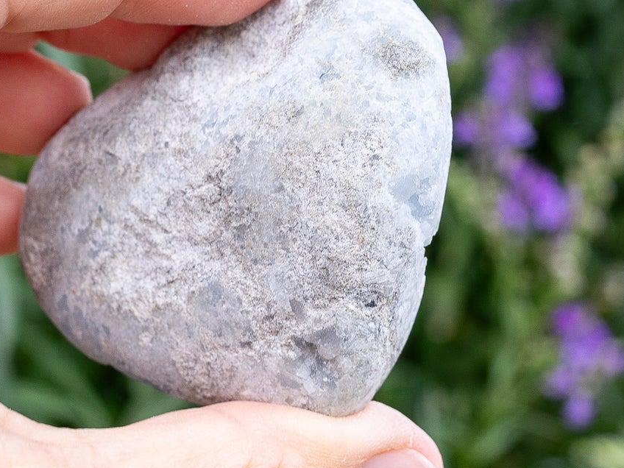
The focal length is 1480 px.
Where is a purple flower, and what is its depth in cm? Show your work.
Pixel: (582, 360)
Edge pixels: (579, 430), (585, 305)
Span in the image = √((585 − 579)² + (430 − 305)²) = 125 px
Real span ≈ 3.4 cm
Depth = focal length × real span / span in the image = 1480 × 3.4 / 125 = 40.3 cm
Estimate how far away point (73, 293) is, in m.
0.25
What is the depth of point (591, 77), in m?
0.51
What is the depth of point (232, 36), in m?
0.26
